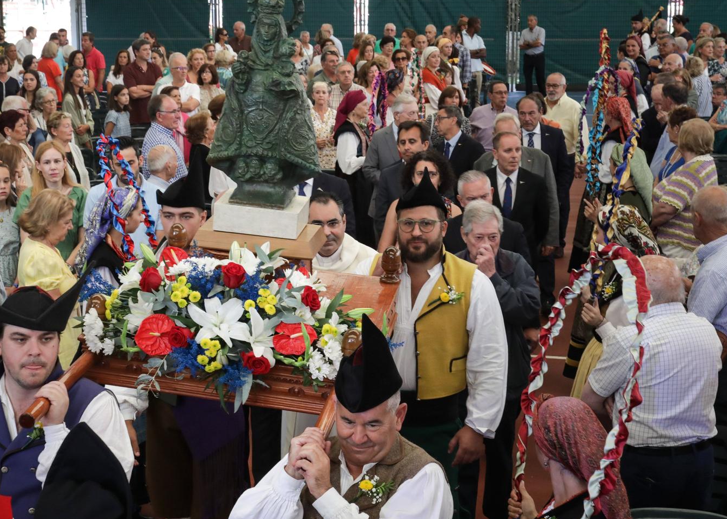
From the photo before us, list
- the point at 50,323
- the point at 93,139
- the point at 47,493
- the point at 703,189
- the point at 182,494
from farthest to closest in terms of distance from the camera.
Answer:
the point at 93,139, the point at 703,189, the point at 182,494, the point at 50,323, the point at 47,493

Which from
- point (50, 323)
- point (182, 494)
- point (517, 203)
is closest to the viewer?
point (50, 323)

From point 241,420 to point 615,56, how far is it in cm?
1927

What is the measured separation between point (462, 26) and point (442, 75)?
236 inches

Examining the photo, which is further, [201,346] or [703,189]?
[703,189]

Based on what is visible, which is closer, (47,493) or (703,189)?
(47,493)

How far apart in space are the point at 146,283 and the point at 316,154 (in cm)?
104

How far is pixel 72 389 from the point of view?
12.2 ft

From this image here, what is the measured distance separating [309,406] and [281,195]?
117cm

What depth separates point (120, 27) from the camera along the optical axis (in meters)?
22.0

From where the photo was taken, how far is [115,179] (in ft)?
20.0

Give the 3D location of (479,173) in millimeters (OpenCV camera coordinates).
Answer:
(714, -533, 6379)

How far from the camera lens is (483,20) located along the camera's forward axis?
21.4 m

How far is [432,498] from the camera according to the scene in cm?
322

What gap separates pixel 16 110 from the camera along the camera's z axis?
8.65 metres

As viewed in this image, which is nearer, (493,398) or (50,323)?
(50,323)

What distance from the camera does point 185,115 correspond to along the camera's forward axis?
10273 mm

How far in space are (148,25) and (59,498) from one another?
66.7 ft

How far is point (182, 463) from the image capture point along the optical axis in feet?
14.2

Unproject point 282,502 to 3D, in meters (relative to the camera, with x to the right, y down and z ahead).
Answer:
(-0.25, 0.73, 3.14)

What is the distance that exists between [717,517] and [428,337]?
1.43 meters

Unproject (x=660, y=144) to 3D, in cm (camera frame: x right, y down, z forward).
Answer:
(259, -101, 911)

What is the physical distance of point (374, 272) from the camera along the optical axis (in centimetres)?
515
